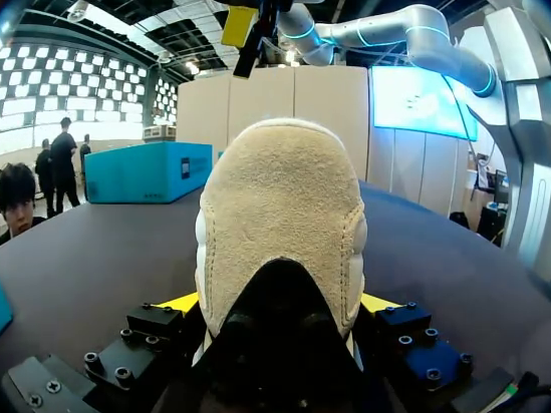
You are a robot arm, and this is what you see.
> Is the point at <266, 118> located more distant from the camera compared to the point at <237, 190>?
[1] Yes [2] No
[1] Yes
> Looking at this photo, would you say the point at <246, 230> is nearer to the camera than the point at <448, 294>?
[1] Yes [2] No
[1] Yes
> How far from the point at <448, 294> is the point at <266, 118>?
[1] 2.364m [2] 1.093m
[1] 2.364m
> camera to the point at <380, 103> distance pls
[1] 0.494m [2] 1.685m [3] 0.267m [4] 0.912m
[2] 1.685m
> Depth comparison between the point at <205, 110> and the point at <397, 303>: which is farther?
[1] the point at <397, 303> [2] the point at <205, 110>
[2] the point at <205, 110>
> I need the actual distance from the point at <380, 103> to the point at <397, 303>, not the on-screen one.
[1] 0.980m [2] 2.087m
[2] 2.087m
